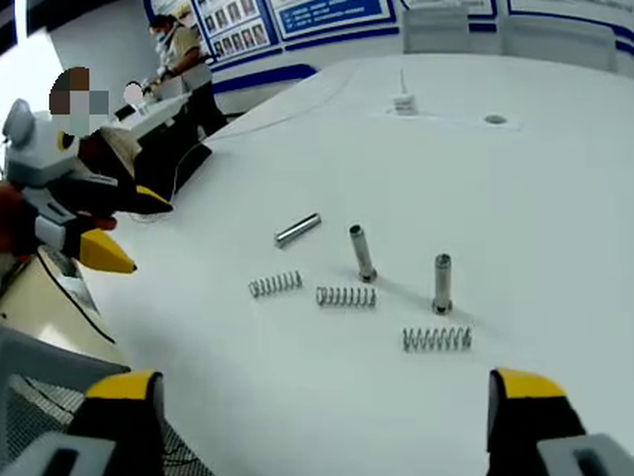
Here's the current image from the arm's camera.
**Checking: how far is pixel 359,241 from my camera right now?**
about 25.2 centimeters

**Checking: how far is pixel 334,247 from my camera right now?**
about 33.0 centimeters

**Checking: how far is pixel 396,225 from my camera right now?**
about 32.7 centimeters

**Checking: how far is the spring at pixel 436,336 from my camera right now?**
about 21.7 centimeters

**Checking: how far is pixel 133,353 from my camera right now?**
about 29.2 centimeters

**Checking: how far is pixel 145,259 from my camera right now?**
about 42.9 centimeters

